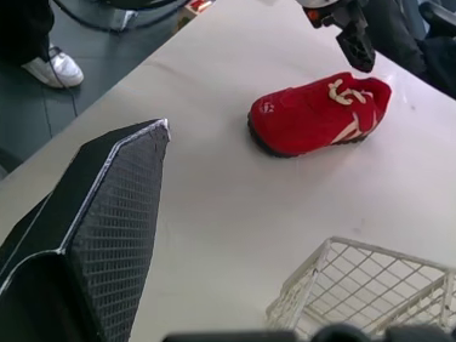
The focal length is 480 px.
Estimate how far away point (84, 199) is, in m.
0.07
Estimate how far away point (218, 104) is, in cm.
47.3
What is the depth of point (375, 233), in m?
0.45
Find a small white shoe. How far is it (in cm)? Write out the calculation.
Pixel: (57, 73)
Endpoints: (40, 57), (76, 86)
Size in pixels = sqrt((76 - 40)^2 + (86 - 57)^2) = 46 px
True size ≈ 11.9 cm
Distance = focal length * true size / size in pixels = 480 * 11.9 / 46 = 124.2 cm
